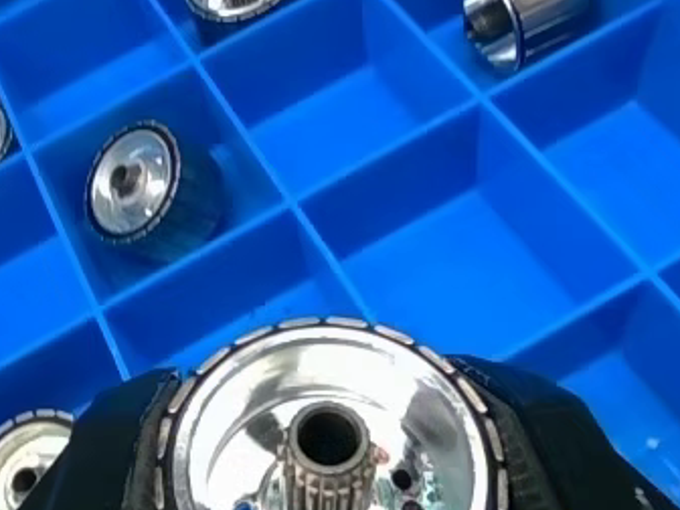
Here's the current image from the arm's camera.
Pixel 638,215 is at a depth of twenty-one centimetres.
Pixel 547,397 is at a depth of nine centimetres.
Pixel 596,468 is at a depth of eight centimetres.
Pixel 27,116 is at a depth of twenty-five centimetres.
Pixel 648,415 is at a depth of eighteen centimetres.
